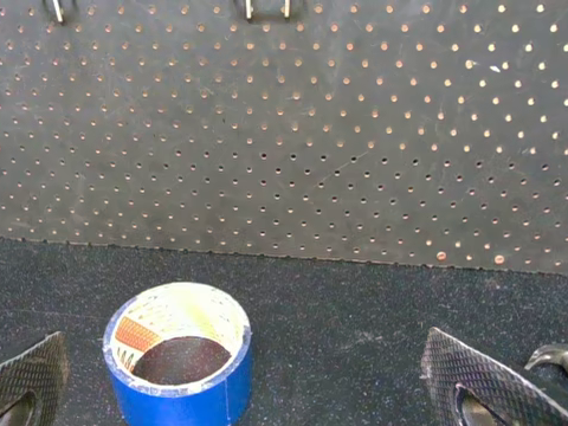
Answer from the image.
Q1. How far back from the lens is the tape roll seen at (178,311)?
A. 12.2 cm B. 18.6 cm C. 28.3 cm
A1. C

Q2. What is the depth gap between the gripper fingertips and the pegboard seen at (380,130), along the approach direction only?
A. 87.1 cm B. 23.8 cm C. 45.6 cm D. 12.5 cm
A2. B

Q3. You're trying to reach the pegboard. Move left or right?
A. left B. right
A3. B

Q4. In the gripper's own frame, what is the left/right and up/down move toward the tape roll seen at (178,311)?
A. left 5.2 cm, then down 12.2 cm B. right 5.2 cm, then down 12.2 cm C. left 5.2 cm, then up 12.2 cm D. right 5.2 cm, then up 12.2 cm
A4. A

